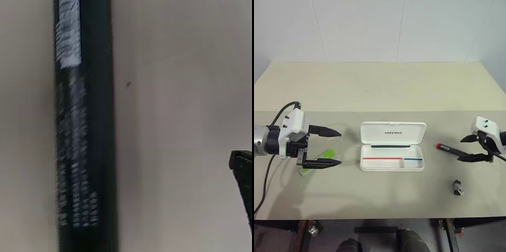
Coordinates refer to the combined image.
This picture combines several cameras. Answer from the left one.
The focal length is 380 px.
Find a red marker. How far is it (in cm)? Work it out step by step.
Location: (83, 151)
Opposite edges: (57, 154), (116, 152)
Span in the image = √((116 − 57)² + (154 − 152)²) = 59 px
Real span ≈ 1.9 cm
Depth = focal length × real span / span in the image = 380 × 1.9 / 59 = 12.2 cm
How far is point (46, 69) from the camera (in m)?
0.127
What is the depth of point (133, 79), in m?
0.125
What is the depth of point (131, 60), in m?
0.126
